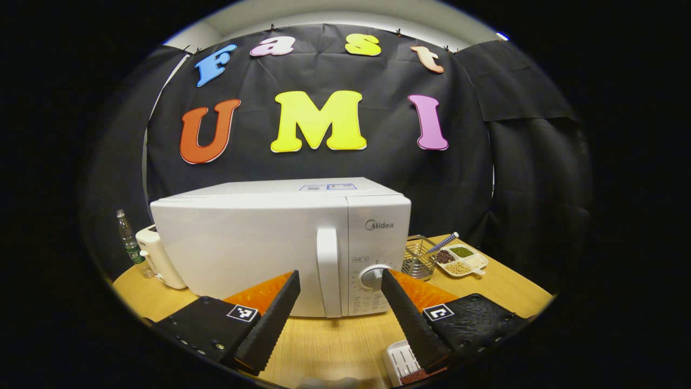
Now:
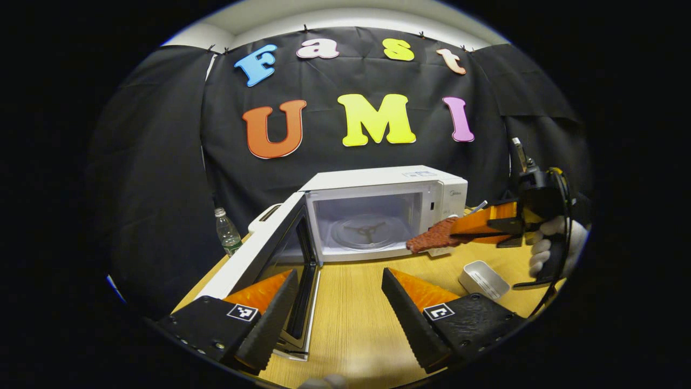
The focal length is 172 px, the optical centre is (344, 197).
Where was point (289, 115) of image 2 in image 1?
[220, 116]
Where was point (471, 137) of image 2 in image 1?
[443, 144]
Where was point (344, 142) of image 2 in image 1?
[272, 147]
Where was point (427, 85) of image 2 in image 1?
[392, 81]
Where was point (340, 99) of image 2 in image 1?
[278, 97]
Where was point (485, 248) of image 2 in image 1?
hidden
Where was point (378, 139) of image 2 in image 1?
[315, 144]
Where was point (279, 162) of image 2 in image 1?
[204, 168]
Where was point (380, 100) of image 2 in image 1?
[326, 98]
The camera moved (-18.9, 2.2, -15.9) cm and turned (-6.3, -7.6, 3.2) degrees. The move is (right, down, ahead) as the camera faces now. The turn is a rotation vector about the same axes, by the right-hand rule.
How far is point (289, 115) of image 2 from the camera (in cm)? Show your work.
In image 1: (220, 116)
Lens distortion: too large to triangulate
Estimated depth ≈ 64.5 cm
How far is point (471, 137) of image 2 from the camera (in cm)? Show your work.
In image 1: (443, 144)
Lens distortion: too large to triangulate
Estimated depth ≈ 67.7 cm
